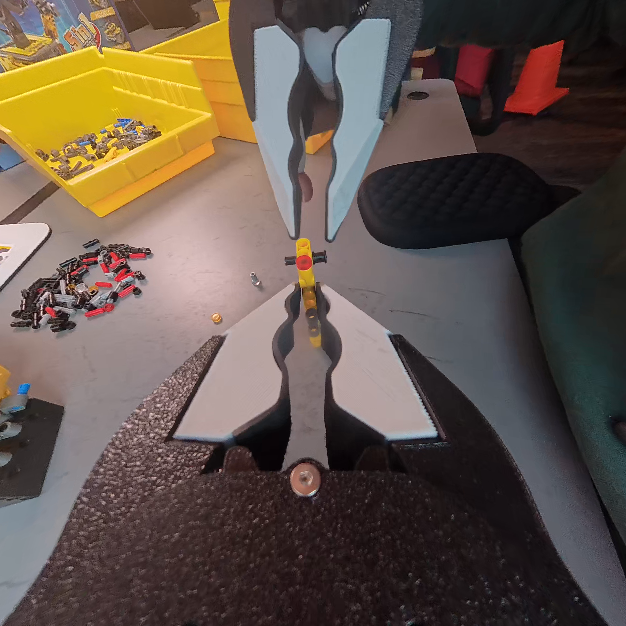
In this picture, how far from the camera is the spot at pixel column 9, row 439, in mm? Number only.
159
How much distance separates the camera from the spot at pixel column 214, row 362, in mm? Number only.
85
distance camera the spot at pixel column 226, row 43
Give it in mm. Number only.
470
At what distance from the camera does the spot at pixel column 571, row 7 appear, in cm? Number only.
21.6
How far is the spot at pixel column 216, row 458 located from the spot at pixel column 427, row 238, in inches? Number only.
9.7
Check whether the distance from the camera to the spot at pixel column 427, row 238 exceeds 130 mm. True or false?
true
